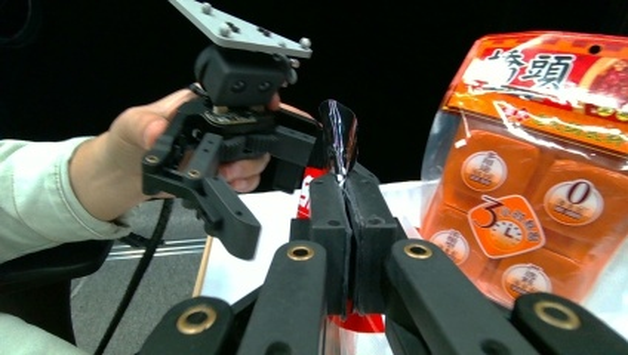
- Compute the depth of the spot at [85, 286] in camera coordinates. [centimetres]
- ~123.4 cm
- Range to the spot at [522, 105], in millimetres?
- ~266 mm
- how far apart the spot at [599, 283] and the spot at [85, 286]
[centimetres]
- ~151.8 cm
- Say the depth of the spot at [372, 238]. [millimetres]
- ~79 mm
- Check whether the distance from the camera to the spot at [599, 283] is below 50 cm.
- yes
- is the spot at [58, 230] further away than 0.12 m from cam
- yes
